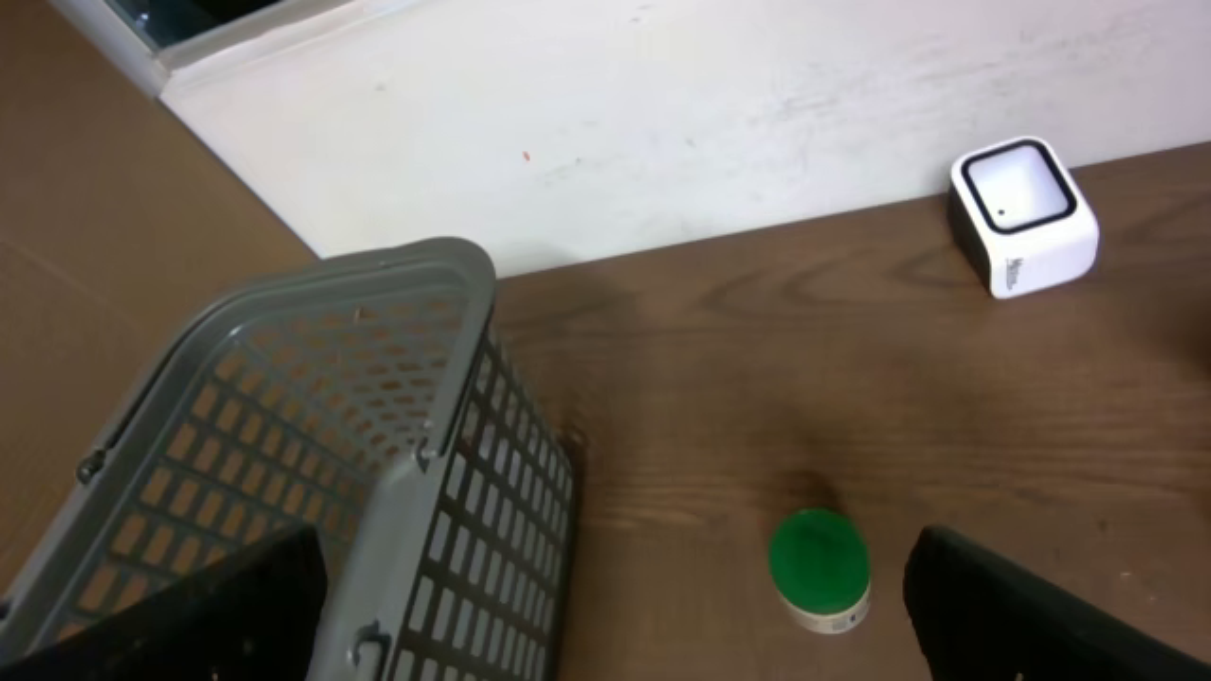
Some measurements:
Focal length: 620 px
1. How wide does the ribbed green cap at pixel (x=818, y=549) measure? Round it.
About 6 cm.
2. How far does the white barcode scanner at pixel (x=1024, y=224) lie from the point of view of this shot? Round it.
53 cm from the camera.
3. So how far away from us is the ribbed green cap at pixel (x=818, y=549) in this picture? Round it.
41 cm, roughly.
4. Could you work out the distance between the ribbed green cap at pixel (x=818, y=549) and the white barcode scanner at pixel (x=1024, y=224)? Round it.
Somewhere around 35 cm.
